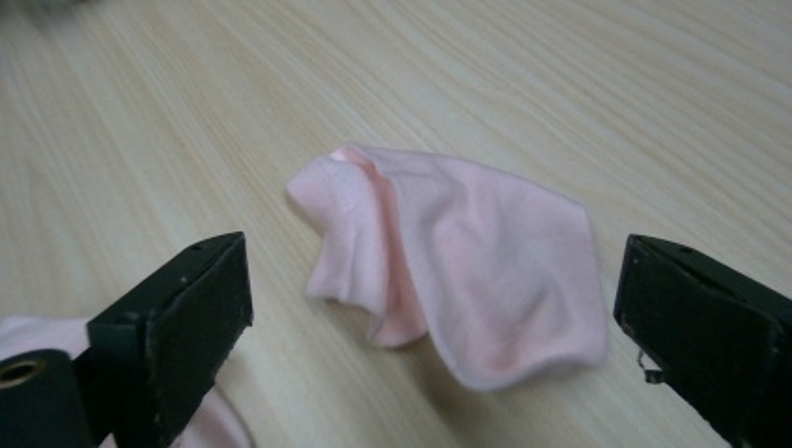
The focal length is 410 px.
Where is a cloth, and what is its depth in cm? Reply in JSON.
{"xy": [458, 247], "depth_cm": 14.2}
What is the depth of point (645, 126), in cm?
18.3
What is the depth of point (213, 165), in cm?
19.1
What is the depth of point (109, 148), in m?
0.200
